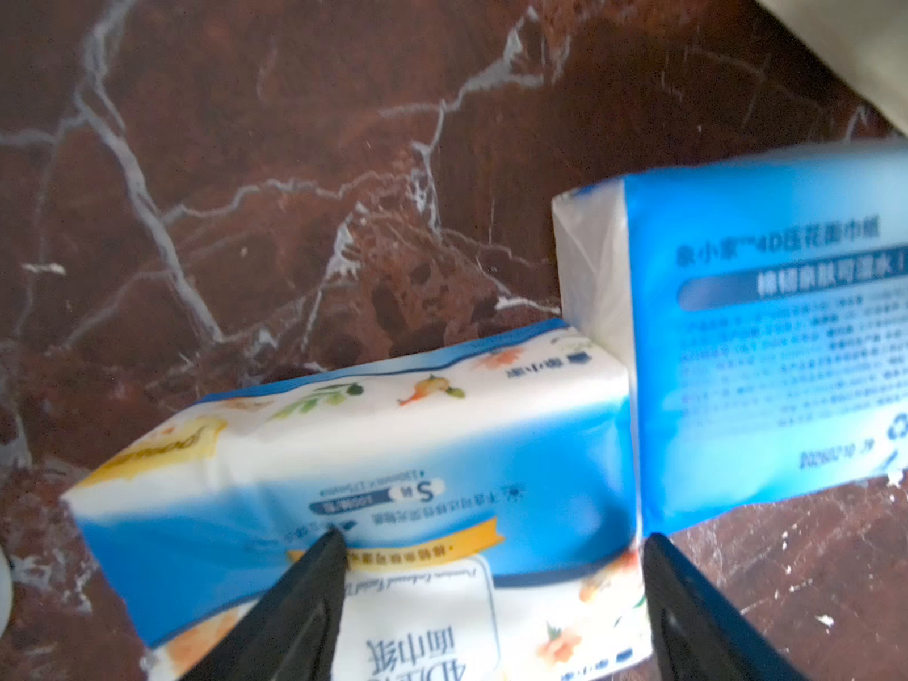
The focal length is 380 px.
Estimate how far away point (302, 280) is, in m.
0.141
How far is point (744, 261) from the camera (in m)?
0.089
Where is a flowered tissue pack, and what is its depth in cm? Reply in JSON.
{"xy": [370, 473], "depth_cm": 9.2}
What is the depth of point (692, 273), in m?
0.088
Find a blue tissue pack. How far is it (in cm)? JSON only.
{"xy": [829, 342], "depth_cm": 9.4}
